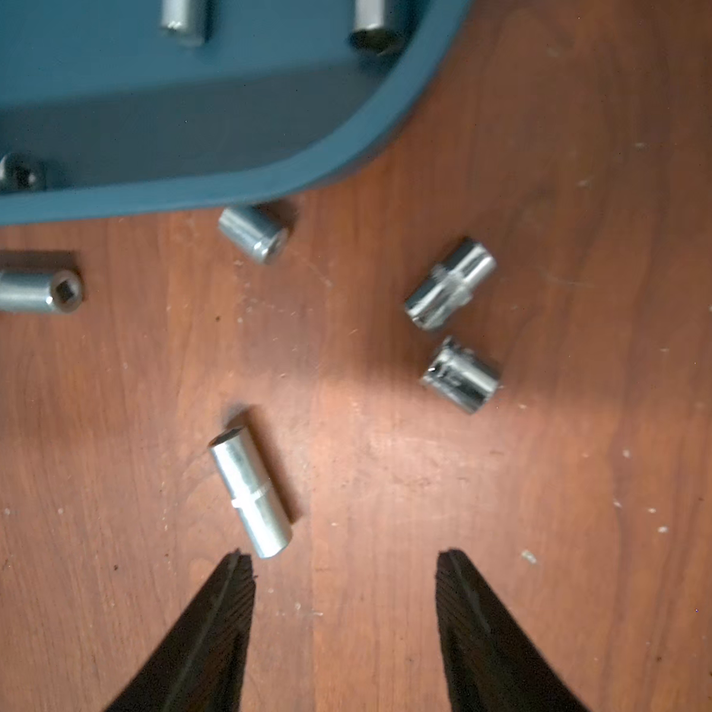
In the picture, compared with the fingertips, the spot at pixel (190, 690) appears lower.
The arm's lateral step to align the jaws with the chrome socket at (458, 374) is 3.3 centimeters to the right.
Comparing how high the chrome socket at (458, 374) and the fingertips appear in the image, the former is higher.
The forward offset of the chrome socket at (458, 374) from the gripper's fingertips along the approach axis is 4.9 centimeters.
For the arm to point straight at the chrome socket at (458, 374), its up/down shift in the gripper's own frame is 2.5 centimeters up.
